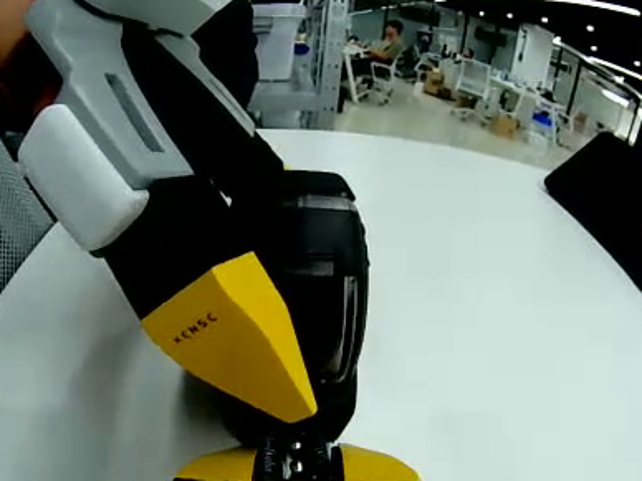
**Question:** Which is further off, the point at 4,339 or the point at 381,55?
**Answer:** the point at 381,55

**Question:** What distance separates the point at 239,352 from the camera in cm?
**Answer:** The depth is 7.6cm.

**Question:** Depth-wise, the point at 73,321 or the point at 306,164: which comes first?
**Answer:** The point at 73,321 is in front.

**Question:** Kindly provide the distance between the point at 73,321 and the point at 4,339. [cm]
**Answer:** Somewhere around 5.2cm.

